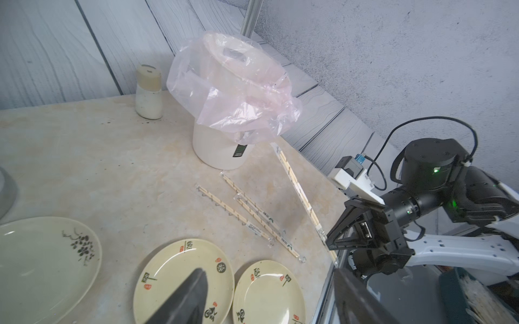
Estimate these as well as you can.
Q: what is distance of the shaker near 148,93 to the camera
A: approx. 434 mm
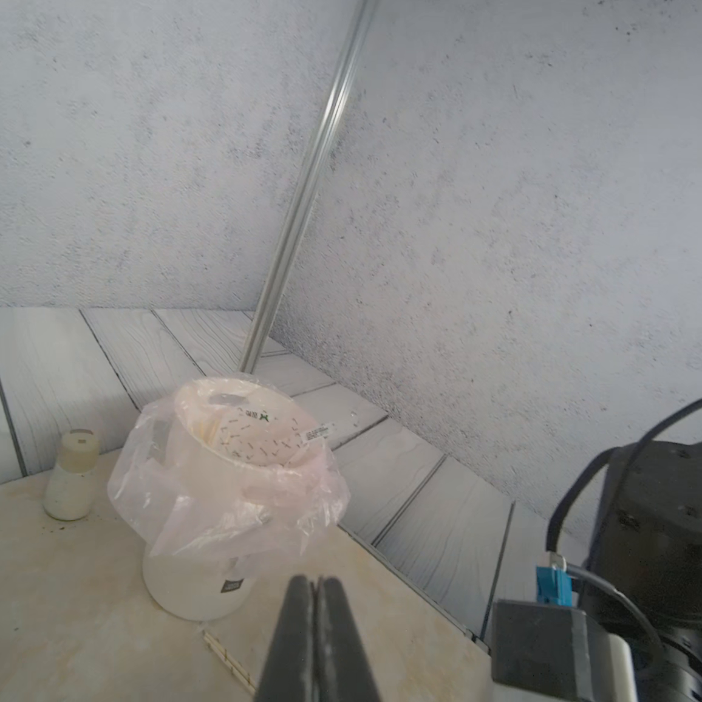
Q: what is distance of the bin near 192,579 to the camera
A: approx. 481 mm
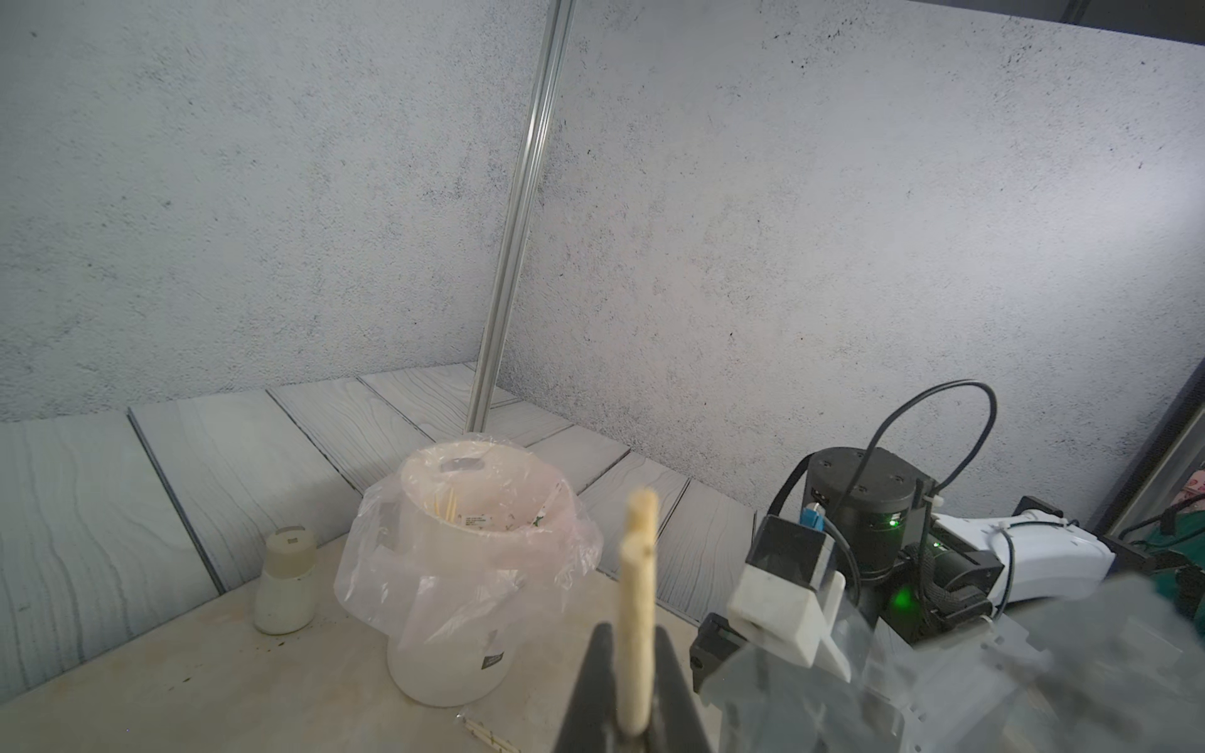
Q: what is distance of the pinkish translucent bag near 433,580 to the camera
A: approx. 374 mm
